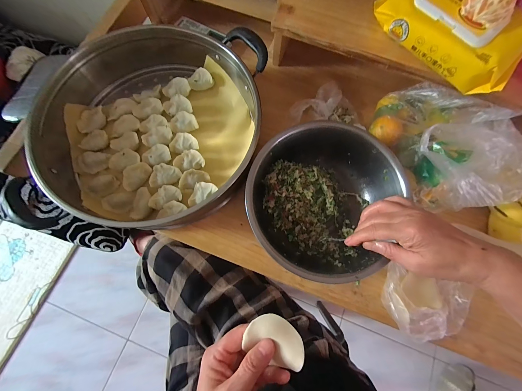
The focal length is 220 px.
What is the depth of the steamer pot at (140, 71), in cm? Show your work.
Opposite edges: (26, 127), (260, 127)
Physical size ≈ 38.4 cm
Apparent size = 260 - 26 = 234 px
Depth = focal length × physical size / apparent size = 220 × 38.4 / 234 = 36.1 cm
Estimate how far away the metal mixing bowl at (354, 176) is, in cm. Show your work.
Opposite edges: (244, 197), (411, 197)
Physical size ≈ 25.6 cm
Apparent size = 411 - 244 = 167 px
Depth = focal length × physical size / apparent size = 220 × 25.6 / 167 = 33.7 cm
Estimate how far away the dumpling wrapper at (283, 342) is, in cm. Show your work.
Opposite edges: (246, 328), (304, 359)
Physical size ≈ 6.8 cm
Apparent size = √((304 - 246)² + (359 - 328)²) = 66 px
Depth = focal length × physical size / apparent size = 220 × 6.8 / 66 = 22.7 cm
